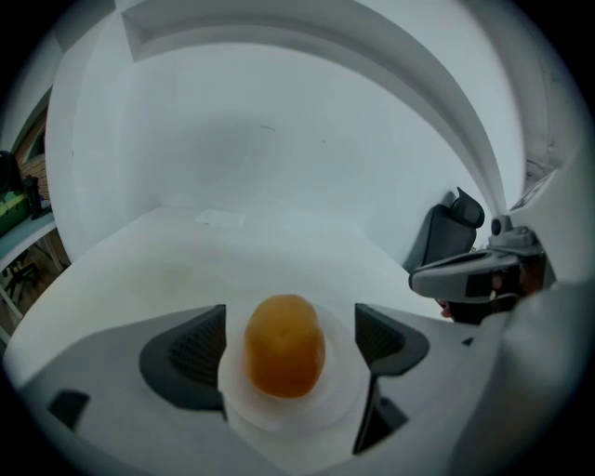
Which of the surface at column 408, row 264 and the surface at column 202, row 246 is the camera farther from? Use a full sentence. In this photo, of the surface at column 408, row 264 and the surface at column 202, row 246, the more distant one is the surface at column 408, row 264.
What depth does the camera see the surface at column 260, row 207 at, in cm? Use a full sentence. The surface at column 260, row 207 has a depth from the camera of 44.9 centimetres.
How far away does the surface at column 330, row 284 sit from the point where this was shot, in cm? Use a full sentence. The surface at column 330, row 284 sits 24.9 centimetres from the camera.
